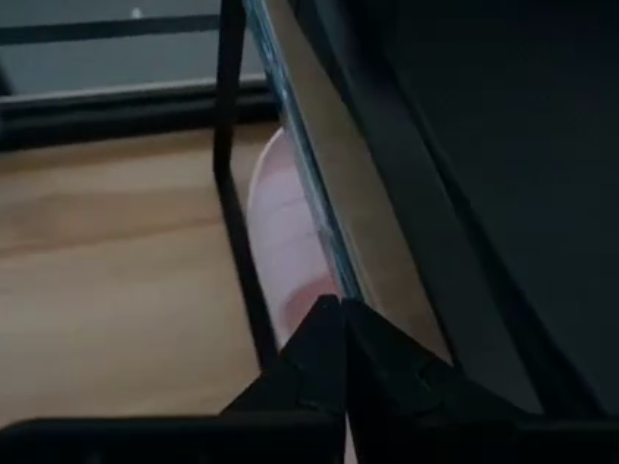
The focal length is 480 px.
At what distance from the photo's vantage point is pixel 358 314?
9.4 cm

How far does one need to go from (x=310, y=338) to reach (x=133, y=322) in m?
0.181

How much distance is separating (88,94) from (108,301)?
0.129 meters

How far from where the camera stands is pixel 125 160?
0.274 meters

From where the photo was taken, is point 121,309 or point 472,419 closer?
point 472,419

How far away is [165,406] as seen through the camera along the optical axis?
22.3cm

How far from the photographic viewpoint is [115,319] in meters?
0.236

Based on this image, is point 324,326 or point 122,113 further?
point 122,113

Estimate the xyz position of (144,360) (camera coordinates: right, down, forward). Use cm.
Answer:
(-8.1, 6.3, 23.0)

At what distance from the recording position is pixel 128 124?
0.920ft

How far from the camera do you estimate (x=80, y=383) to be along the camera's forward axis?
8.69 inches

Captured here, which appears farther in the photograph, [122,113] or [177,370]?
[122,113]

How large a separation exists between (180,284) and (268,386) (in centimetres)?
19.5

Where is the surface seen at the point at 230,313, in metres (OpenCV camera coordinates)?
(-0.042, 0.043, 0.247)

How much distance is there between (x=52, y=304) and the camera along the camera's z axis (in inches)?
9.22

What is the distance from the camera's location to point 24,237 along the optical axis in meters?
0.247

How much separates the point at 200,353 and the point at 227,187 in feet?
0.317
